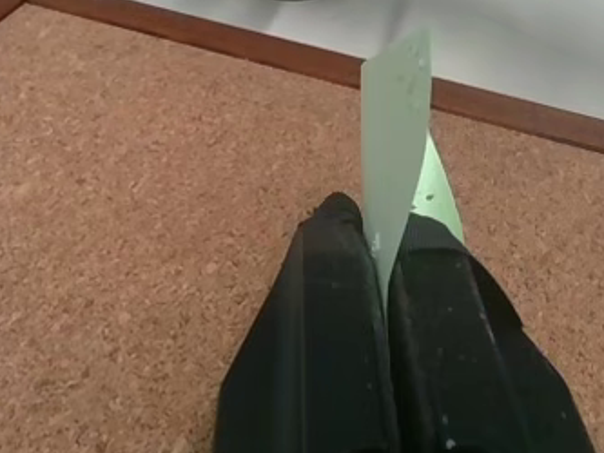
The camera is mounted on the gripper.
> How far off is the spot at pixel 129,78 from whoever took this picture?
Relative to the camera, the spot at pixel 129,78 sits at a depth of 25.0 centimetres.
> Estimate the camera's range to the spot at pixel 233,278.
The distance from the camera to the spot at pixel 233,278 is 19.1 centimetres.
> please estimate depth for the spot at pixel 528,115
The distance from the camera to the spot at pixel 528,115 is 25.8 centimetres.
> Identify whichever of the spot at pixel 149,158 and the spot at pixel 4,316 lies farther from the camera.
Of the spot at pixel 149,158 and the spot at pixel 4,316, the one sitting further away is the spot at pixel 149,158.
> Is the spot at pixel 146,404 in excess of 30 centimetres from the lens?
No
